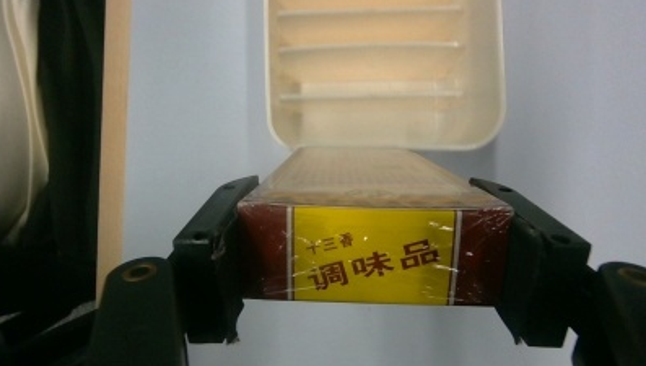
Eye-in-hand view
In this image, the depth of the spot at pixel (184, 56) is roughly 30.3 cm.
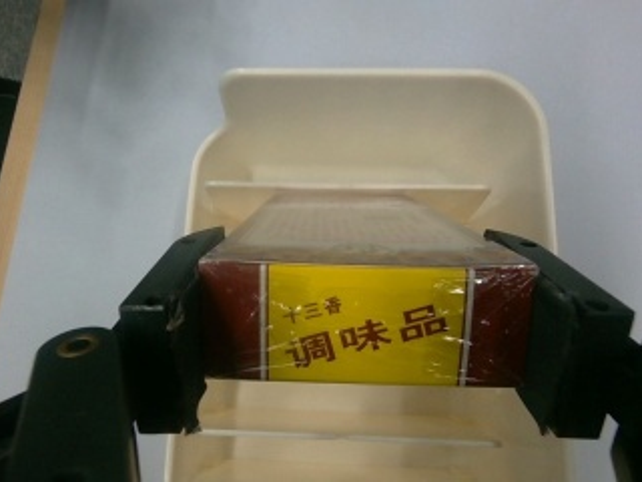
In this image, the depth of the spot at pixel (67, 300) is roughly 24.4 cm.
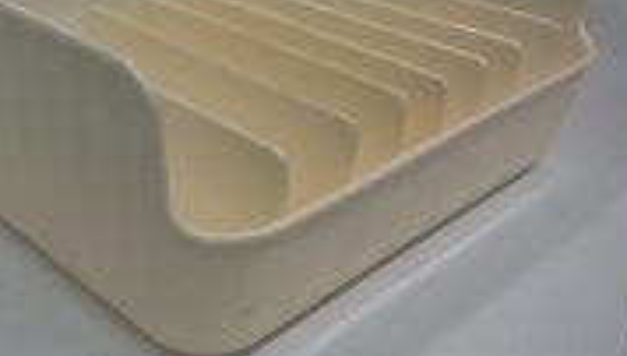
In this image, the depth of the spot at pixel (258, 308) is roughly 21.1 cm.
